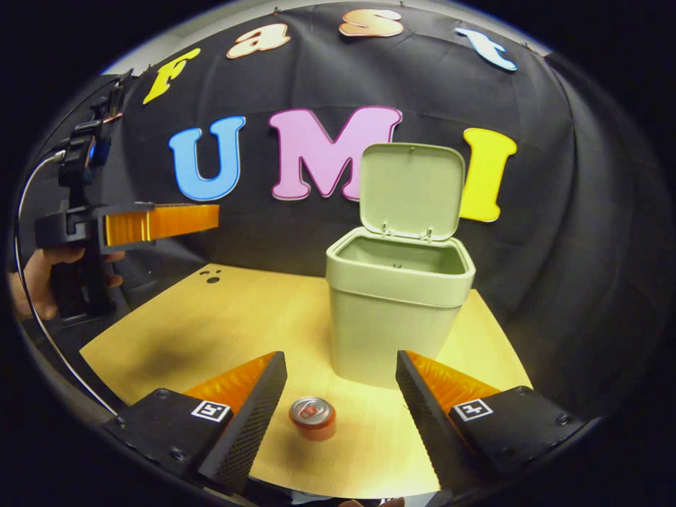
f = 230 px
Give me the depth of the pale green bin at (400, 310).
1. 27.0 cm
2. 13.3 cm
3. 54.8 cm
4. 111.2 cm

1. 27.0 cm

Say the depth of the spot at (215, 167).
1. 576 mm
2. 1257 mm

1. 576 mm

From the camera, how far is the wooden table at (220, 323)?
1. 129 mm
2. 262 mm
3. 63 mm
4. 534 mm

4. 534 mm

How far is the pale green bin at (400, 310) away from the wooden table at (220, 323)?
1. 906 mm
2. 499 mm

2. 499 mm

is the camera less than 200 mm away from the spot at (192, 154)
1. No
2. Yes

1. No

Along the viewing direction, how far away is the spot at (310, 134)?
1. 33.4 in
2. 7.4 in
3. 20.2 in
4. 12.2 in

3. 20.2 in

